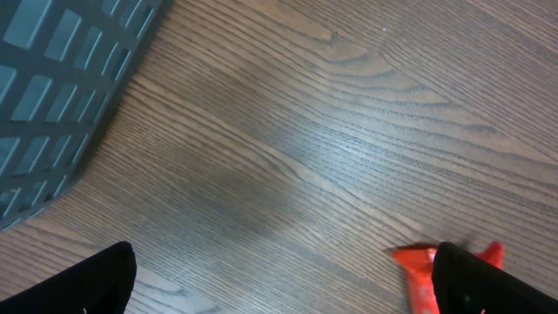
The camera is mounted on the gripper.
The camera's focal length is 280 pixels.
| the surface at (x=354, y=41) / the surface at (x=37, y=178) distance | 11 inches |
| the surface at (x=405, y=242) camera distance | 11 inches |
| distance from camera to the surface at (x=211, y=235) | 11 inches |
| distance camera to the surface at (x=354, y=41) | 11 inches |
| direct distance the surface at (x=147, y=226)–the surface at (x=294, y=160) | 6 inches |
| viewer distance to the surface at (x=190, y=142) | 11 inches |
